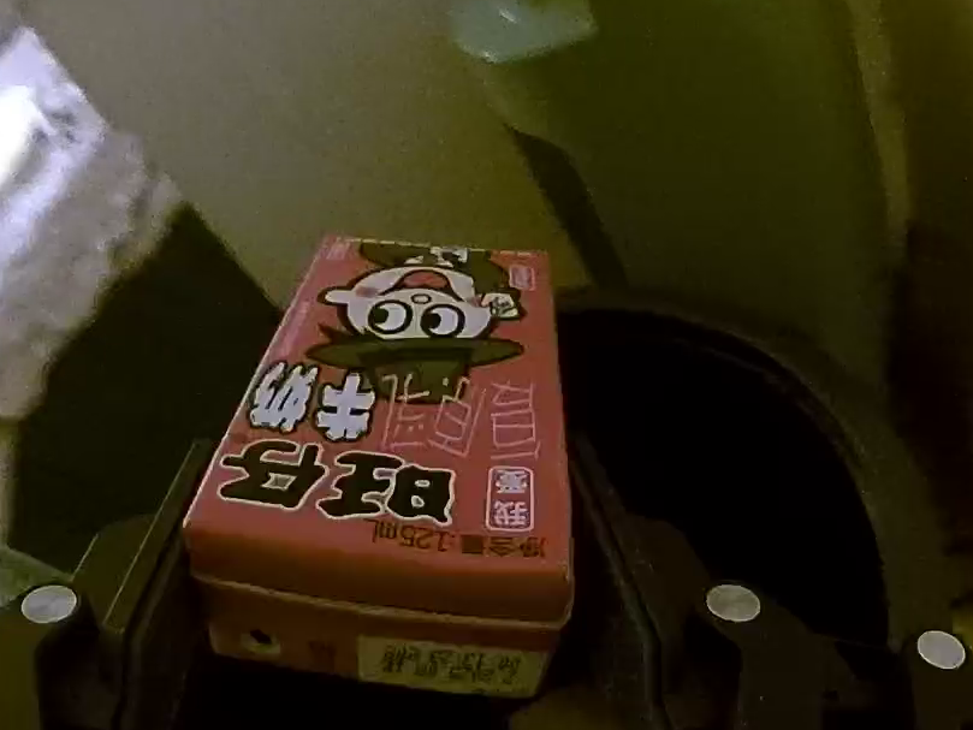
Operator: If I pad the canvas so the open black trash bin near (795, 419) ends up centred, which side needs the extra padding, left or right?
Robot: right
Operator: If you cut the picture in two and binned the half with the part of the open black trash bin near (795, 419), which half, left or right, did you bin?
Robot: right
